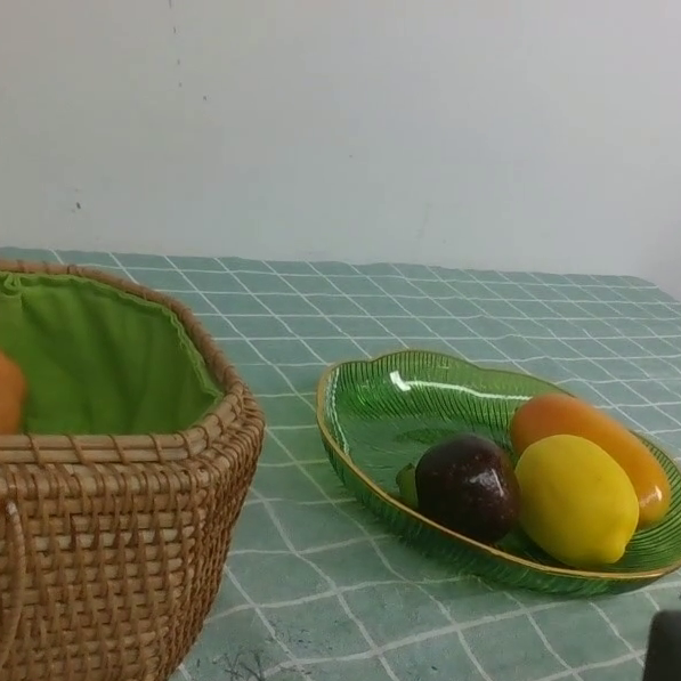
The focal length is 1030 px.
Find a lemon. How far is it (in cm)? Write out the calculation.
Location: (578, 497)
Edges: (522, 507), (635, 494)
Size in pixels = √((635 - 522)² + (507 - 494)²) = 114 px
Actual size ≈ 6.1 cm
Distance = focal length · actual size / size in pixels = 1030 · 6.1 / 114 = 55.1 cm
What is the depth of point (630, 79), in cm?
99.8
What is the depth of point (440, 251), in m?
1.007
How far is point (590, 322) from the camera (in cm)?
99.4
